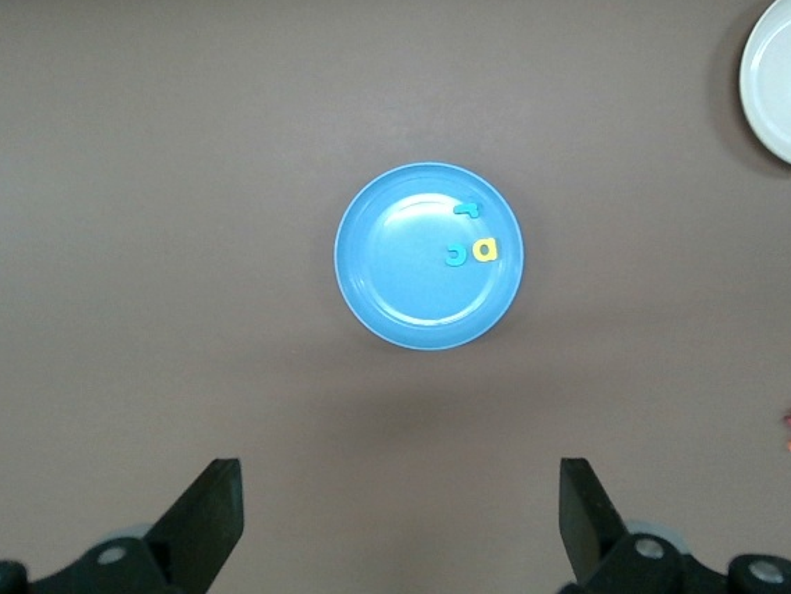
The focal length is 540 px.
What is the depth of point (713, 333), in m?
0.600
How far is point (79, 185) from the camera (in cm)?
57.9
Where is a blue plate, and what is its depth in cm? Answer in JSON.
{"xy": [427, 252], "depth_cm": 58.5}
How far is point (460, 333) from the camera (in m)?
0.582
